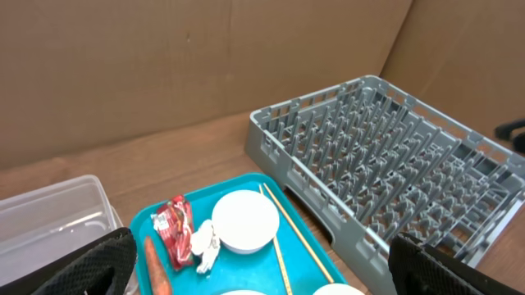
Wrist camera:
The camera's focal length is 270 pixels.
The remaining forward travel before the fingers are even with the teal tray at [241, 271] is 24.4 cm.
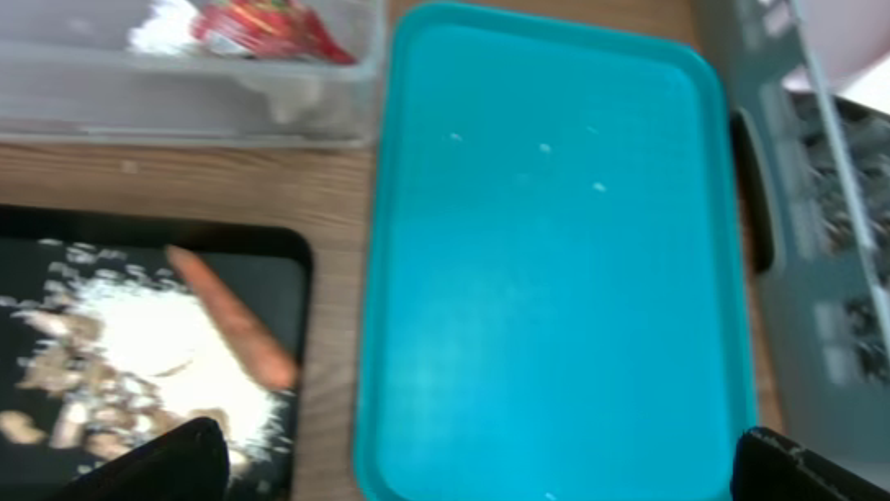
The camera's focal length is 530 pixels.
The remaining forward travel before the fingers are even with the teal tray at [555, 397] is 23.9 cm.
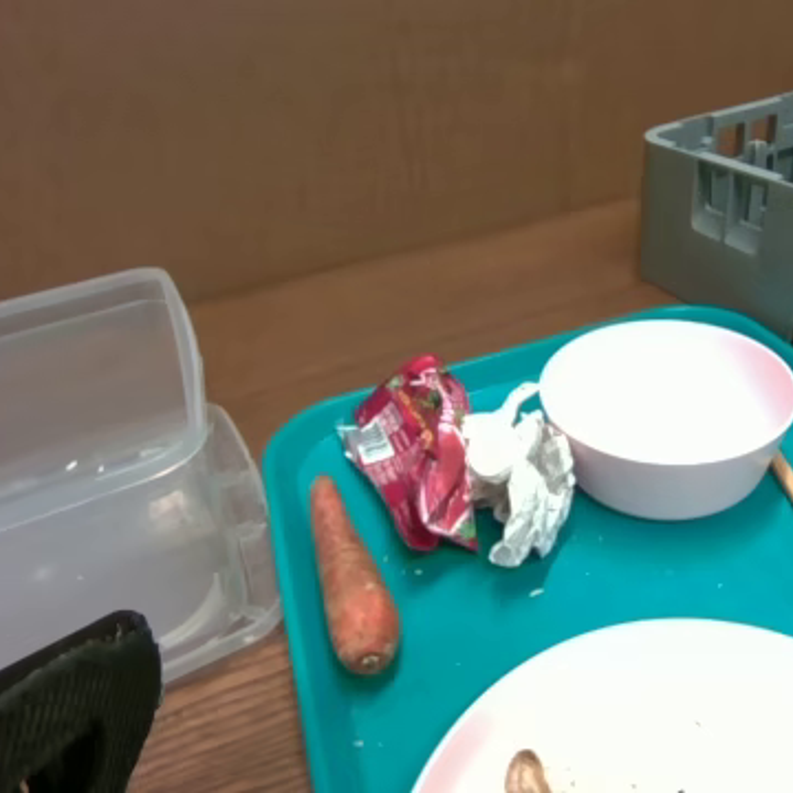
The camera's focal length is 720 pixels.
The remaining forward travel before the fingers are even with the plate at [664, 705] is 10.4 cm.
